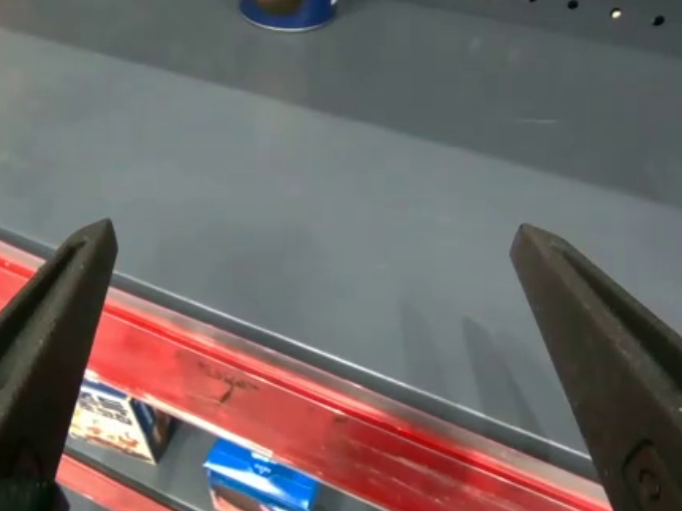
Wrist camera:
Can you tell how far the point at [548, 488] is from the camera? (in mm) 163
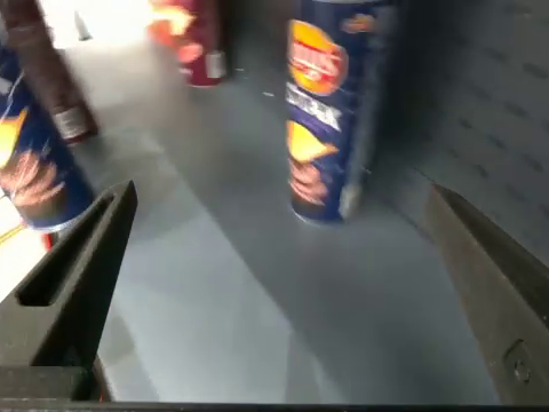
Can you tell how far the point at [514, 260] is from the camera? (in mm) 91
